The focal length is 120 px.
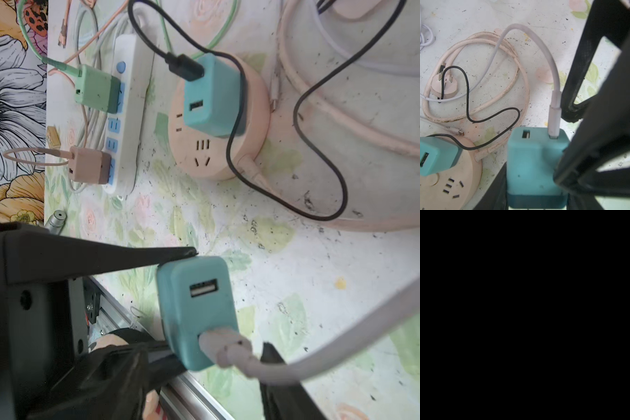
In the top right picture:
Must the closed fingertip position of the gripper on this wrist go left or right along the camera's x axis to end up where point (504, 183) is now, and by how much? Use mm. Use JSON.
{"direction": "left", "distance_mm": 22}

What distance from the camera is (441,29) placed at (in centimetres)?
26.1

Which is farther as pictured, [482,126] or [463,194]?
[482,126]

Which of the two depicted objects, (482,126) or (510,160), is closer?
(510,160)

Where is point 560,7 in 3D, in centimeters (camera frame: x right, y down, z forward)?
(8.3, -21.0, 25.8)

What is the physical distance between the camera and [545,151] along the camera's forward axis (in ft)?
0.226

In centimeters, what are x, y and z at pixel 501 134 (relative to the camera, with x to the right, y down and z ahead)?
(-3.8, 4.6, 20.2)

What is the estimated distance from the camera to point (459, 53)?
246 mm

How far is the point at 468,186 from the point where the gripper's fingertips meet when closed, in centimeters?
11.9

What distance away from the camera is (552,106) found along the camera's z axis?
2.90 inches

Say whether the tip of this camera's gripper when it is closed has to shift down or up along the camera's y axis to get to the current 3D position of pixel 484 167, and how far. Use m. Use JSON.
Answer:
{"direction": "down", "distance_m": 0.043}

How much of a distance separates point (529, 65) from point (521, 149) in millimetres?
186

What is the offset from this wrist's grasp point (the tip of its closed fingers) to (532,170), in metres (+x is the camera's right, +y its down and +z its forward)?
(-0.005, -0.012, -0.024)

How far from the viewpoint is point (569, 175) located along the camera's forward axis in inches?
1.87

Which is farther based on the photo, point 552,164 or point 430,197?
point 430,197

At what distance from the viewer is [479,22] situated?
26.1 centimetres

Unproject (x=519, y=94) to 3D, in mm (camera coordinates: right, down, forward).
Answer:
(-9, -18, 217)

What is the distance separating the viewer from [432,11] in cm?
27.5

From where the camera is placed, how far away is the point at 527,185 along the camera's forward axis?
0.242 feet

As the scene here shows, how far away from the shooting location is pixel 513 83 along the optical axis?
8.60 inches

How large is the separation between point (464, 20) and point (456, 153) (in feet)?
0.830

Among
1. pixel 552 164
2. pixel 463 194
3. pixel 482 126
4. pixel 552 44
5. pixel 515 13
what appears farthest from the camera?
pixel 515 13

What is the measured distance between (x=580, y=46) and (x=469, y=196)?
0.208 meters

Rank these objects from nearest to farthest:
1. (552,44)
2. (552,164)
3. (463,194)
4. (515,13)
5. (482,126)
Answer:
1. (552,164)
2. (463,194)
3. (482,126)
4. (552,44)
5. (515,13)

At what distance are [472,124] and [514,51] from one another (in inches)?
5.69

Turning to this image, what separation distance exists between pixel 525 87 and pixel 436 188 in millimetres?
181

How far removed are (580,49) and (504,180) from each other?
8.9 cm
